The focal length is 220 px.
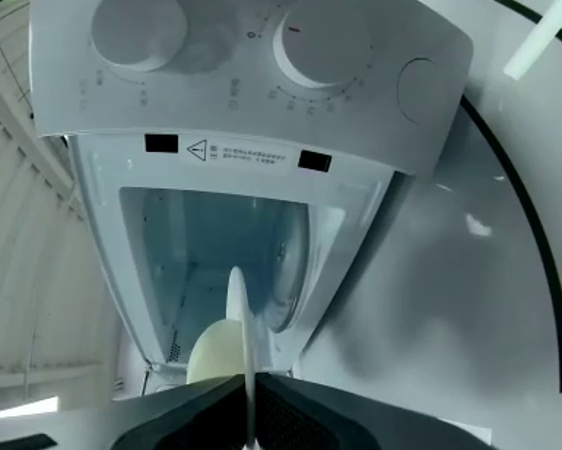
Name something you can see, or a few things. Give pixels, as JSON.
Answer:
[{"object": "dial panel", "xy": [237, 59]}, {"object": "dish", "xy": [238, 336]}]

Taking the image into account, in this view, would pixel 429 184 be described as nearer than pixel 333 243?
Yes

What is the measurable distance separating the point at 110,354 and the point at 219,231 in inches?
145.66

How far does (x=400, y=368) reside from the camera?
0.143 m

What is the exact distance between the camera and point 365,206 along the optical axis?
179 millimetres

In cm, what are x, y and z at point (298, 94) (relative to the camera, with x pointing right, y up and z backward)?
(0.9, 6.4, -10.5)

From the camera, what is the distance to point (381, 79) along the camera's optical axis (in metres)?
0.105

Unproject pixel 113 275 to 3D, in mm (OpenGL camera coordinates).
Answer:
(-163, -44, -175)

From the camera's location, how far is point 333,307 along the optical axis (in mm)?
266

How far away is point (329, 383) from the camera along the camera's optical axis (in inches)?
9.30

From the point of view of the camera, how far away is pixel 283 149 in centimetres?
14.7

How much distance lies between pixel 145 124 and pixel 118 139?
0.043 metres

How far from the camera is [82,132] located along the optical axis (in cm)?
9.3

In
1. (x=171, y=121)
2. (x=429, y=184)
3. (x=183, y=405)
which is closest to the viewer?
(x=183, y=405)

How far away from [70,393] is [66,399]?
107mm

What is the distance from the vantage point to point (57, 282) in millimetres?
1724

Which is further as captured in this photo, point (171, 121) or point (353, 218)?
point (353, 218)

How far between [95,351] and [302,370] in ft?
12.487
